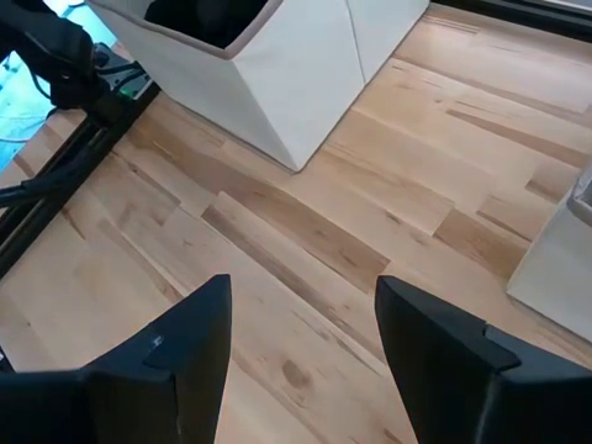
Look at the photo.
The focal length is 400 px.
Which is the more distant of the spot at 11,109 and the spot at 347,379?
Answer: The spot at 11,109
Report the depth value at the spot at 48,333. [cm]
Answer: Roughly 52.4cm
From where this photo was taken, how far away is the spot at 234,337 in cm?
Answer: Roughly 44.3cm
